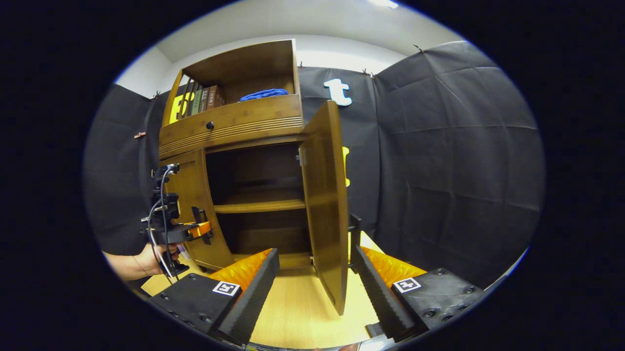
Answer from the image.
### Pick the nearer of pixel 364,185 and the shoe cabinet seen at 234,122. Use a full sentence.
Depth-wise, of pixel 364,185 and the shoe cabinet seen at 234,122, the nearer is the shoe cabinet seen at 234,122.

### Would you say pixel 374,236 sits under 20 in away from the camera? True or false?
False.

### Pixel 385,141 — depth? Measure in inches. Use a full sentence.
Measured from the camera, pixel 385,141 is 40.4 in away.

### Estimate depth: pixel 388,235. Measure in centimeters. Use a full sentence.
Looking through the camera, pixel 388,235 is about 106.1 cm away.

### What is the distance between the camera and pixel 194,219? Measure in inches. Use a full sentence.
Pixel 194,219 lies at roughly 15.7 in from the camera.

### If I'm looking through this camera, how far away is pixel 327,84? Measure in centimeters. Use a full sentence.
The camera sees pixel 327,84 at a depth of 96.2 cm.

